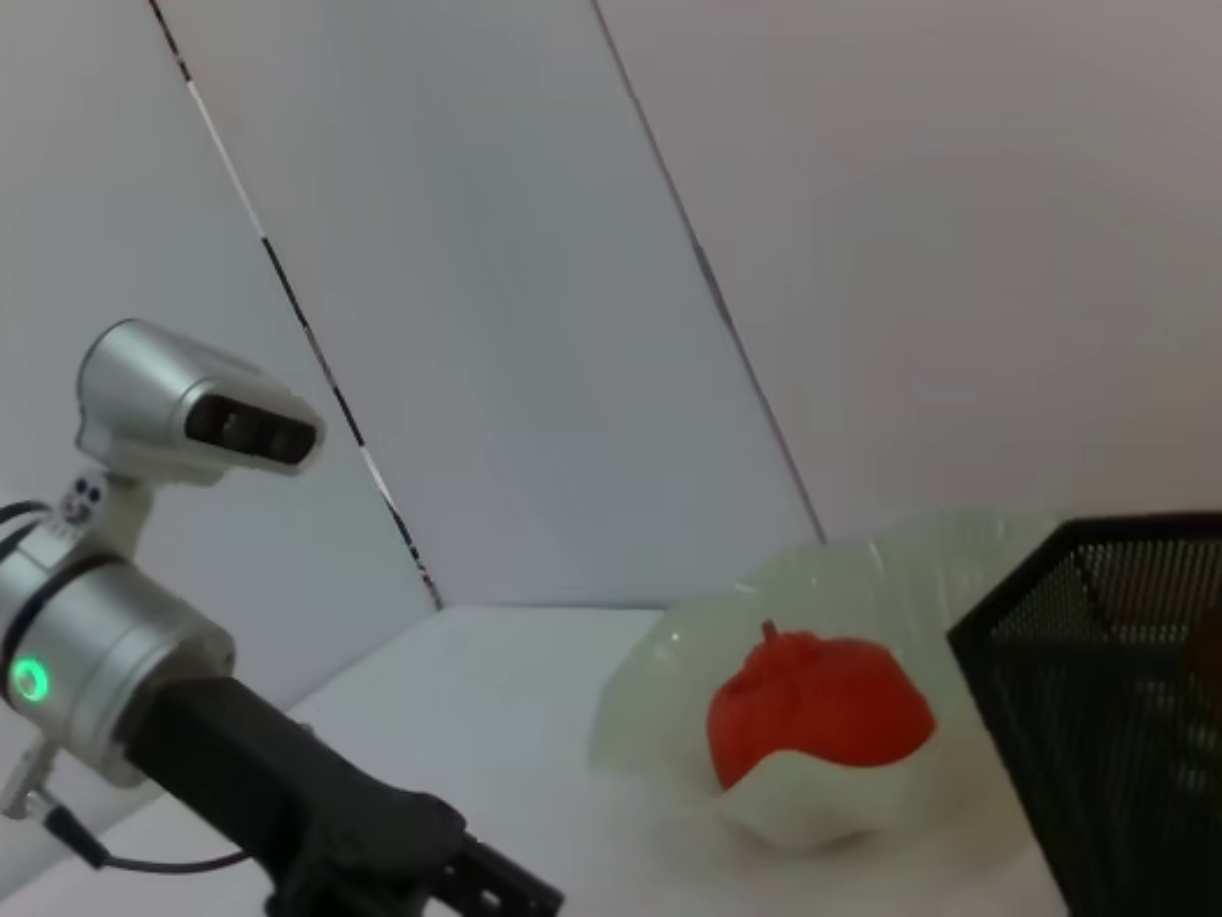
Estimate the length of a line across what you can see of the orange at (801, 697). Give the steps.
True size ≈ 8.1 cm
Edge pixels: (705, 711), (912, 682)
Apparent size = √((912 − 705)² + (711 − 682)²) = 209 px
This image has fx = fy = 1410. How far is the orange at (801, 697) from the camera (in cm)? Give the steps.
Distance from the camera = focal length × true size ÷ apparent size = 1410 × 8.1 ÷ 209 = 54.6 cm
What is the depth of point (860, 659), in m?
0.544
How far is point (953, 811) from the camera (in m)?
0.510
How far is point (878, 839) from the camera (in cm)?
52.0
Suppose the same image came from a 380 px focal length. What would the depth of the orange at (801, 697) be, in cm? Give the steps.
Distance from the camera = focal length × true size ÷ apparent size = 380 × 8.1 ÷ 209 = 14.7 cm
